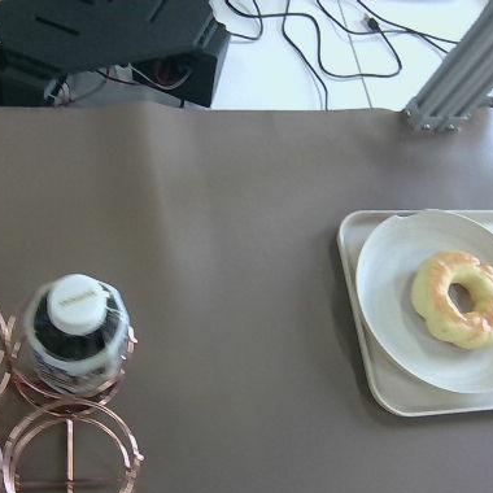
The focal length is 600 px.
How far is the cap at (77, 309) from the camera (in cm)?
40.3
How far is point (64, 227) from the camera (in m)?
0.567
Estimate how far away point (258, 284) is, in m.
0.581
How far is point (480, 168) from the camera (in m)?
0.685
